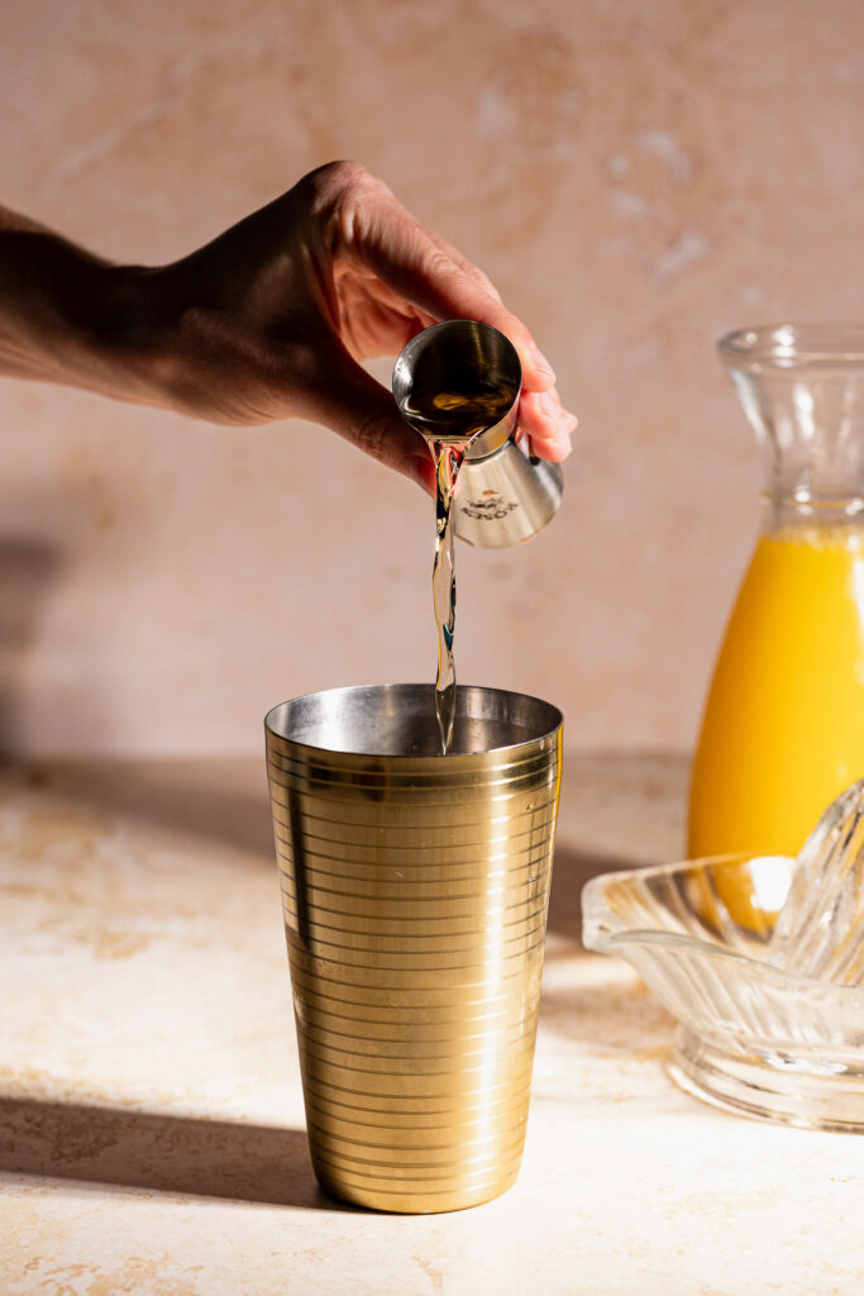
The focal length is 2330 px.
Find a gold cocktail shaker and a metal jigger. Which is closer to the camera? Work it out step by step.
Gold cocktail shaker: at (414, 933), depth ~ 65.2 cm
Metal jigger: at (493, 452), depth ~ 74.2 cm
Compare the depths: 65.2 < 74.2
Closer to the camera: gold cocktail shaker
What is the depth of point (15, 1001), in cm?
84.4
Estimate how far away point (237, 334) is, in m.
0.84
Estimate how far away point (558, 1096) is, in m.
0.77
